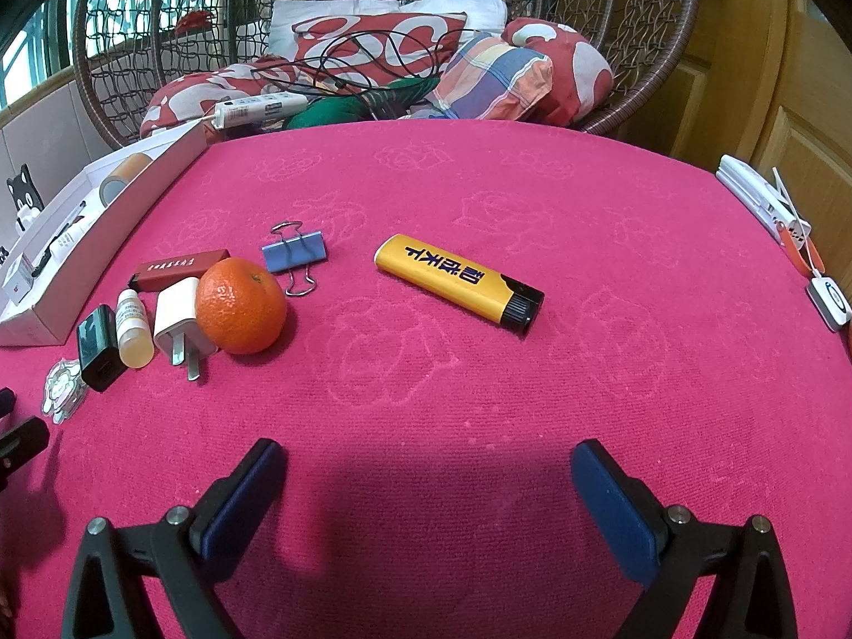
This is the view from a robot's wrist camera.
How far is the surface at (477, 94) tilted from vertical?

40 deg

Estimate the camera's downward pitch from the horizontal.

51 deg

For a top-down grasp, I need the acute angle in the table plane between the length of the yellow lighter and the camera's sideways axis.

33 deg

